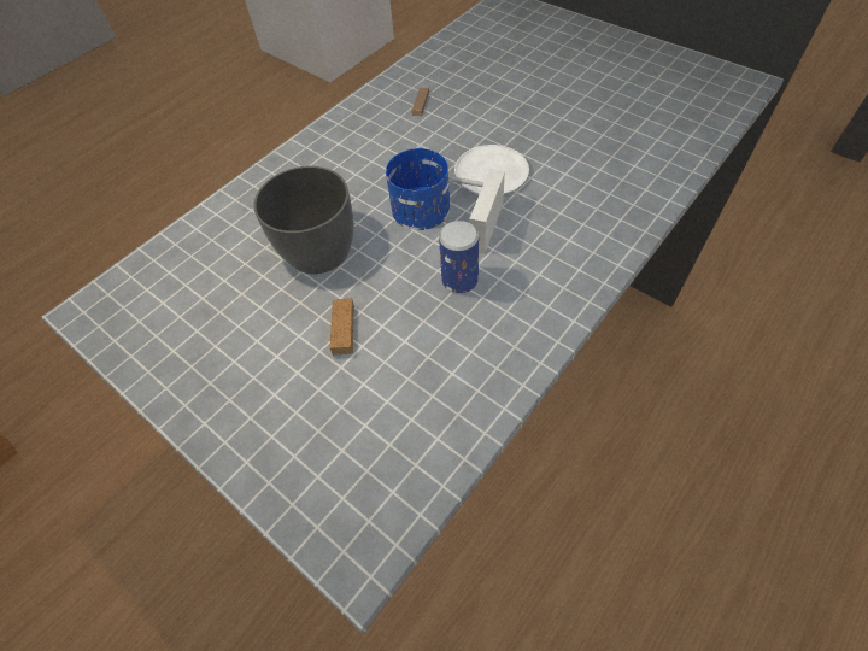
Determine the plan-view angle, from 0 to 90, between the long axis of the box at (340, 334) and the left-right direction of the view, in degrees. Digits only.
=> 87
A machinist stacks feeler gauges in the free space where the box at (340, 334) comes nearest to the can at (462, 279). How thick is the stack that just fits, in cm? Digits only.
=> 16
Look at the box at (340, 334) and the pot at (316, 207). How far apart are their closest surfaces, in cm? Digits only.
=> 7
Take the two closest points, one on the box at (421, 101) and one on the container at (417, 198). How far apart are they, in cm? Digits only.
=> 24
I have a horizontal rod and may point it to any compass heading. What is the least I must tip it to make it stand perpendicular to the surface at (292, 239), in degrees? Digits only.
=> 0
